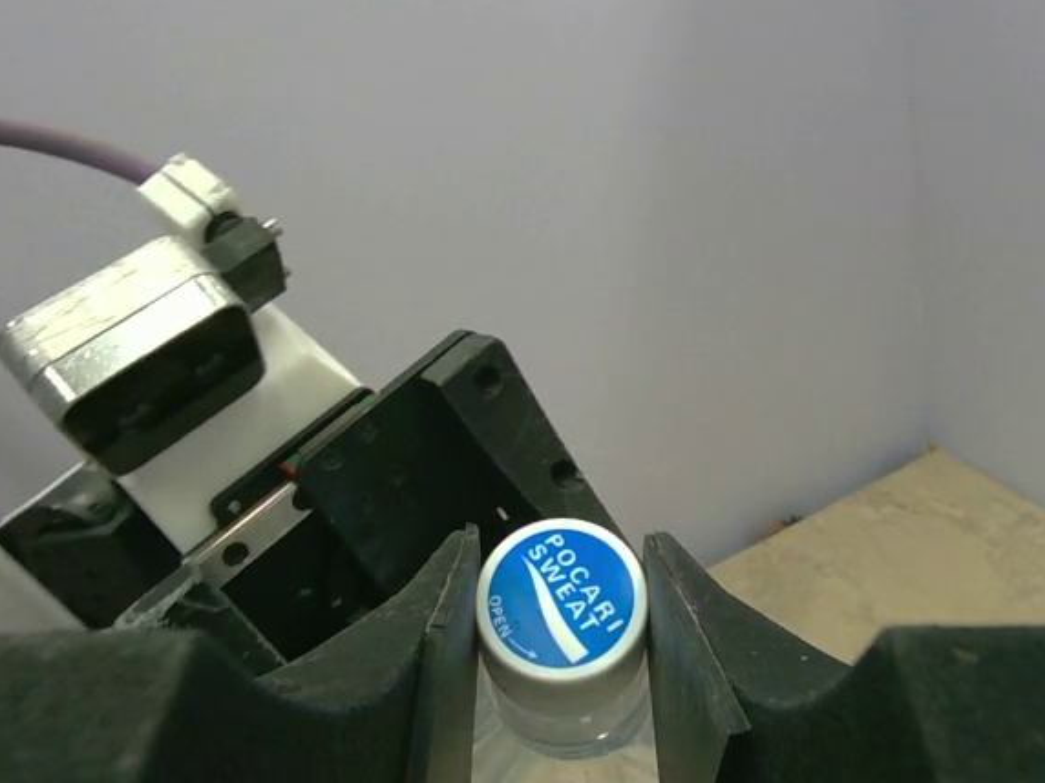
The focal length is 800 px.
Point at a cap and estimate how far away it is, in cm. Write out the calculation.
Location: (561, 577)
Opposite edges: (562, 519), (562, 710)
Span in pixels = 710 - 519 = 191 px
Real span ~ 2.8 cm
Distance from the camera = focal length * real span / span in pixels = 800 * 2.8 / 191 = 11.7 cm
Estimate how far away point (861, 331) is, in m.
0.906
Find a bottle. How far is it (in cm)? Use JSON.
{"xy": [561, 714], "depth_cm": 11.7}
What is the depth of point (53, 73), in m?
0.570
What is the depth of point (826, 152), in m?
0.811
